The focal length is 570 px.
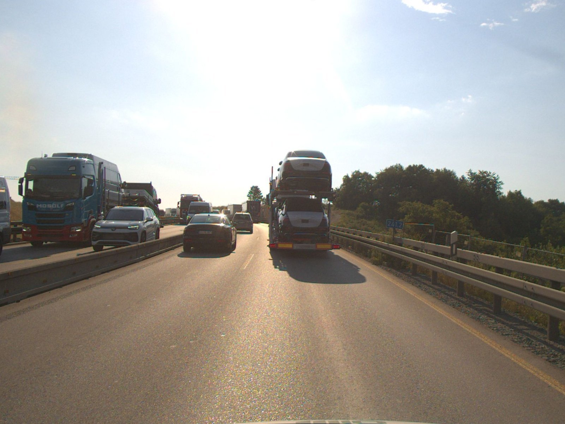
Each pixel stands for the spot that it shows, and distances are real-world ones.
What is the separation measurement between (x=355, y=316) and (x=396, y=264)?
8444 mm

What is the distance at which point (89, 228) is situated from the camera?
2442 centimetres

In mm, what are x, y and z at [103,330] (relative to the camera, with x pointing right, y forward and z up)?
(-2292, 7454, -1453)

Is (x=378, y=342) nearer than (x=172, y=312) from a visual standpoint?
Yes

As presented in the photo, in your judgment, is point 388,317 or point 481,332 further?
point 388,317

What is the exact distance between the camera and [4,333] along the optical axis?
7.29 m

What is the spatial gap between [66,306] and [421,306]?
581 cm

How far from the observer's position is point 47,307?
9327mm

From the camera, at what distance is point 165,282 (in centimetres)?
1261

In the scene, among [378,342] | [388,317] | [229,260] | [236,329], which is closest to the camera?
[378,342]

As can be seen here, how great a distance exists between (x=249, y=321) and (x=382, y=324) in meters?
1.88

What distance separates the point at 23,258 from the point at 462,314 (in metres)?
14.9

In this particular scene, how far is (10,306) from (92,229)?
52.6 feet

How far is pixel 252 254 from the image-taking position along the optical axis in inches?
839

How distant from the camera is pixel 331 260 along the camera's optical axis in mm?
19482

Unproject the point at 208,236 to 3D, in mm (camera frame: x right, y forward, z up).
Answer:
(-2700, 21071, -872)

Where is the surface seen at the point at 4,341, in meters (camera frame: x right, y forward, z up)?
(-3.25, 6.85, -1.44)

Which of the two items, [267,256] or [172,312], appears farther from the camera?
[267,256]

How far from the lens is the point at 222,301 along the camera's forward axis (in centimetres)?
1006

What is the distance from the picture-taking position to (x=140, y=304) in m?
9.69

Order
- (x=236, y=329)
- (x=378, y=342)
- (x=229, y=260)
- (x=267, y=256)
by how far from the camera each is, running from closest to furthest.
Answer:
(x=378, y=342) < (x=236, y=329) < (x=229, y=260) < (x=267, y=256)

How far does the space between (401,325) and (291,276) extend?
6.40 m

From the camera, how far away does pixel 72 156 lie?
2614 cm
